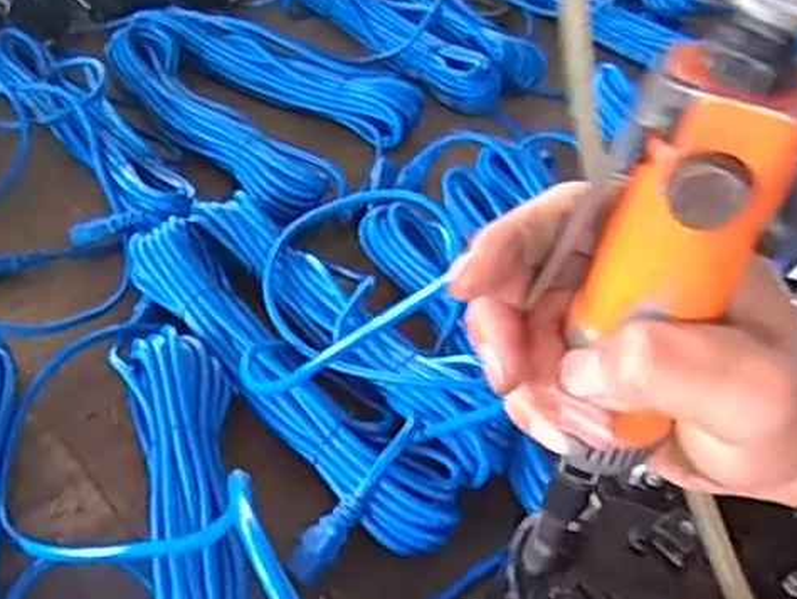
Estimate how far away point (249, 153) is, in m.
0.983
